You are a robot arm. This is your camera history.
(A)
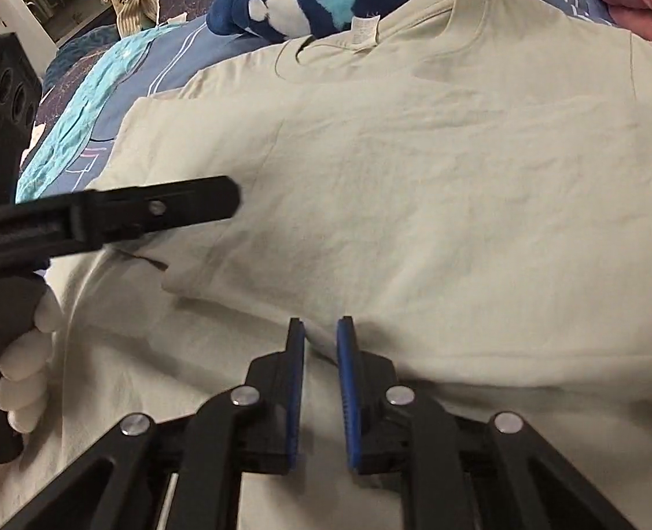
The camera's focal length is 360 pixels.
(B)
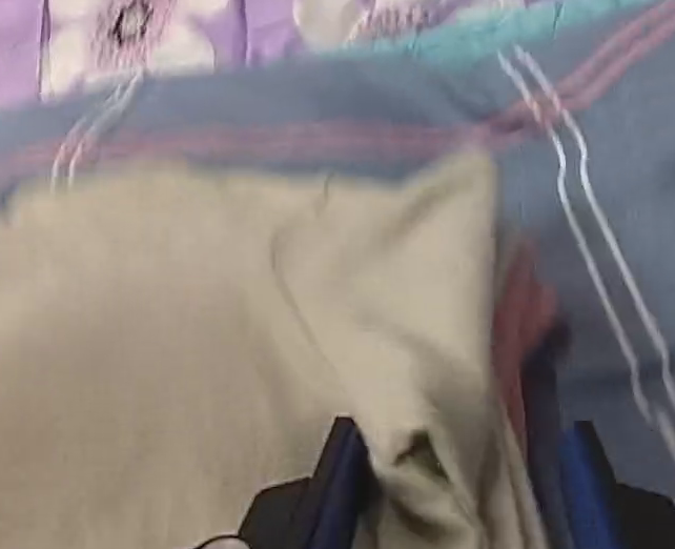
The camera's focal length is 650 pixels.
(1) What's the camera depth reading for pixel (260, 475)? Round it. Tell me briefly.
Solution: About 12cm.
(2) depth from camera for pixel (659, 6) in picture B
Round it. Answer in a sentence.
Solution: It's roughly 32cm from the lens.
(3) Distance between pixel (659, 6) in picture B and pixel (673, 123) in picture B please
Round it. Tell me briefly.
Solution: About 9cm, straight-line.
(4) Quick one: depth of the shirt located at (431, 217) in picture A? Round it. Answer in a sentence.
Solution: I'd estimate 13cm.
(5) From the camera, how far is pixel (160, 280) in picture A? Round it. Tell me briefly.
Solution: Around 17cm.
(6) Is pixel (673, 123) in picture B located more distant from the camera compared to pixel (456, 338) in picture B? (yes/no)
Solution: yes
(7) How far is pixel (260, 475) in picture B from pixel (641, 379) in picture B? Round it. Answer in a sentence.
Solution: That's roughly 15cm.
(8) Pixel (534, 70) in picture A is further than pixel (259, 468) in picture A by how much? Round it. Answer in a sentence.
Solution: It's 8cm deeper.
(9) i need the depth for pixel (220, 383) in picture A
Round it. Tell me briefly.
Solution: 13cm.
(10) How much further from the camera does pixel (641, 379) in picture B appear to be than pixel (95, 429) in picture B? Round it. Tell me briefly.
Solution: 7cm, approximately.
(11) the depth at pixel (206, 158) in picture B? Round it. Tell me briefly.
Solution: Roughly 36cm from the viewpoint.
